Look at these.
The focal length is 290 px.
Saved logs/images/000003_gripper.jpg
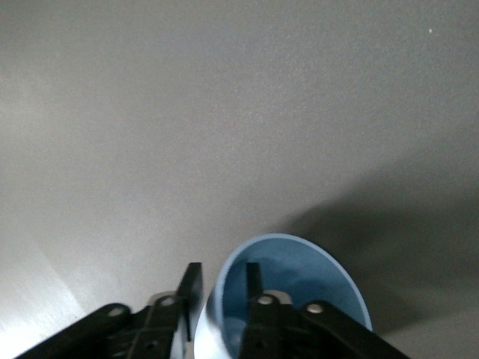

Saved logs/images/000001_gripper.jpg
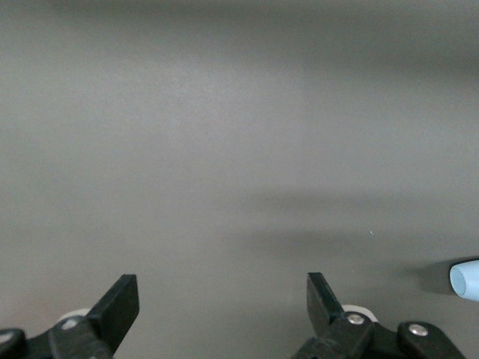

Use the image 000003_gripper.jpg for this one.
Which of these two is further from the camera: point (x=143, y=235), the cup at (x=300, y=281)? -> Point (x=143, y=235)
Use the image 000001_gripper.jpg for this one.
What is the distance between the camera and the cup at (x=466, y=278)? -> 0.471 metres
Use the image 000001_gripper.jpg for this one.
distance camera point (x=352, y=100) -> 0.472 metres
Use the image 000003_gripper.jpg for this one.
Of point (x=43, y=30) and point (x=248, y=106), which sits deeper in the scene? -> Point (x=43, y=30)
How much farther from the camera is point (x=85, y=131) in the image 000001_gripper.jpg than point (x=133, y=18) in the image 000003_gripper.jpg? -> 0.308 metres
